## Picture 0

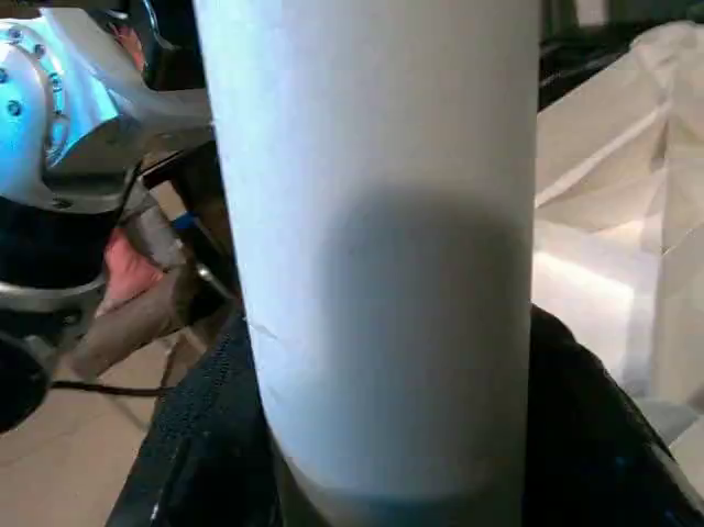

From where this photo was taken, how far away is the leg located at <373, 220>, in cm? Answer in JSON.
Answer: {"result_cm": 5.3}
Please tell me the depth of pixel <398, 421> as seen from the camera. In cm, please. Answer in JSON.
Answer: {"result_cm": 6.1}
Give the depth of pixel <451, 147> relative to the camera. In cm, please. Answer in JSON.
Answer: {"result_cm": 5.2}
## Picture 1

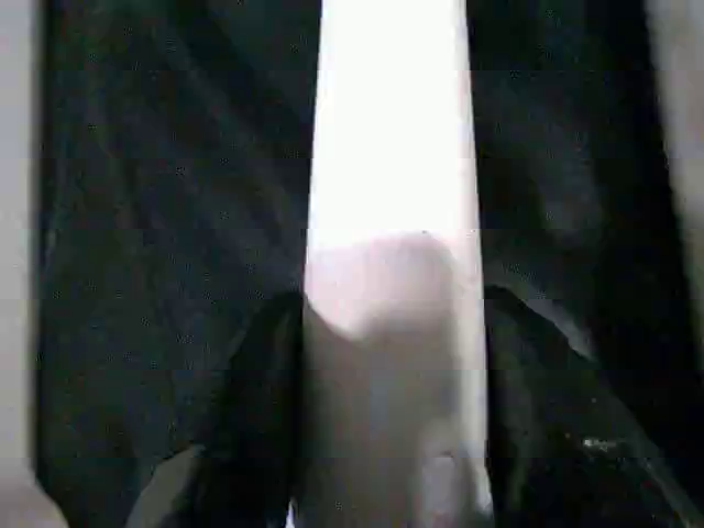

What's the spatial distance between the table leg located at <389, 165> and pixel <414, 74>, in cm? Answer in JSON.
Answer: {"result_cm": 2.3}
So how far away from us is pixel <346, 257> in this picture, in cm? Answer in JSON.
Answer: {"result_cm": 8.6}
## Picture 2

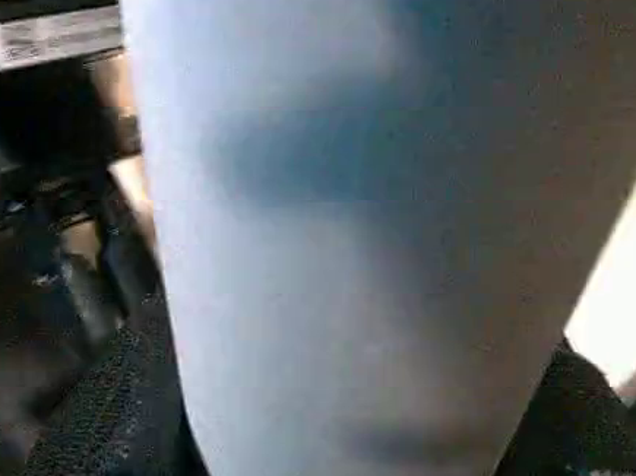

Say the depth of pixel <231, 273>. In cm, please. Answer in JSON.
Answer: {"result_cm": 5.3}
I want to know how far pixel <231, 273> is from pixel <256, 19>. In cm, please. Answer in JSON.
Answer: {"result_cm": 2.3}
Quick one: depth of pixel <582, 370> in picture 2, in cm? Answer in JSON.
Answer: {"result_cm": 7.7}
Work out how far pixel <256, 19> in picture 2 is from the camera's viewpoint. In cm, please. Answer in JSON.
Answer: {"result_cm": 3.9}
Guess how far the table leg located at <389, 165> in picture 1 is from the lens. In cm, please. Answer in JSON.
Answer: {"result_cm": 8.9}
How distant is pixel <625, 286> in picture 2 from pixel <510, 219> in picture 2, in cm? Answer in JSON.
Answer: {"result_cm": 20.2}
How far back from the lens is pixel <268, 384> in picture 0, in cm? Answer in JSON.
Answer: {"result_cm": 6.6}
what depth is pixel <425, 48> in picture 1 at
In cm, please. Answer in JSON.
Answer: {"result_cm": 9.6}
